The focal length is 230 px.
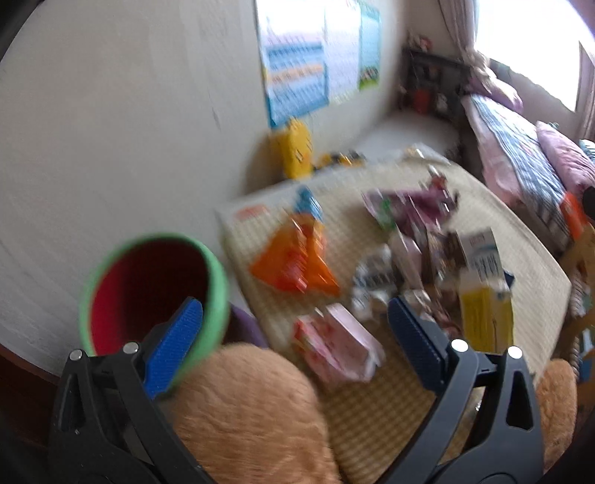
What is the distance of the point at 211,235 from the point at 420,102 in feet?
7.809

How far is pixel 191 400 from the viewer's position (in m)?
0.128

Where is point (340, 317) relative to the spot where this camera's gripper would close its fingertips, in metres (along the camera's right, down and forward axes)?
(0.044, 0.046, 0.080)

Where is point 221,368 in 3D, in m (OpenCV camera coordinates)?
(-0.059, 0.106, 0.152)

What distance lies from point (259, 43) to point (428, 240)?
65.6cm

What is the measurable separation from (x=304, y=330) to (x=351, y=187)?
27.3cm

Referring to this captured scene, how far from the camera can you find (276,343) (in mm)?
228

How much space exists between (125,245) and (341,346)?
344 millimetres

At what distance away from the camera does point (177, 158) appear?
47.3cm

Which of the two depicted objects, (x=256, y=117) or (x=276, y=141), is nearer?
(x=256, y=117)

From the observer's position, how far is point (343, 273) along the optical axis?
0.928 ft

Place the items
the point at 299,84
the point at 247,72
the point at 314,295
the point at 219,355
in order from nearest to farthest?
the point at 219,355
the point at 314,295
the point at 247,72
the point at 299,84

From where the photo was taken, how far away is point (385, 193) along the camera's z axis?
335 millimetres

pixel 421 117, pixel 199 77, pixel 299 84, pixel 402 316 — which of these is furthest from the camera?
pixel 421 117

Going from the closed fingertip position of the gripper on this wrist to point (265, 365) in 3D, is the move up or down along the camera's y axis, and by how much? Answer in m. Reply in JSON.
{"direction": "down", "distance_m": 0.072}

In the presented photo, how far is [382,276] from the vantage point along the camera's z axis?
24.0 centimetres

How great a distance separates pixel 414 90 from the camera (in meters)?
1.798

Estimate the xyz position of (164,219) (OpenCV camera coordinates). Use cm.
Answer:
(-33.3, -3.6, 51.0)

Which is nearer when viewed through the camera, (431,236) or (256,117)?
(431,236)

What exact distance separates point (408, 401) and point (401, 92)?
8.256ft

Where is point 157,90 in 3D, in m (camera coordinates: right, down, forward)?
(-0.289, -0.300, 0.344)

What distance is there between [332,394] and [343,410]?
0.021m

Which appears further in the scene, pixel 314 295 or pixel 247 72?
pixel 247 72

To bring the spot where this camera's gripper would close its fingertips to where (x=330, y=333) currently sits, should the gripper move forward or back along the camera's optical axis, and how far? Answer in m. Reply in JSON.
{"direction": "forward", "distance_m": 0.079}

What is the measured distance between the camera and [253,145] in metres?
0.673

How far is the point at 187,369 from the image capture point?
171 millimetres

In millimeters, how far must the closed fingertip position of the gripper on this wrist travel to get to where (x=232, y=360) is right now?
90
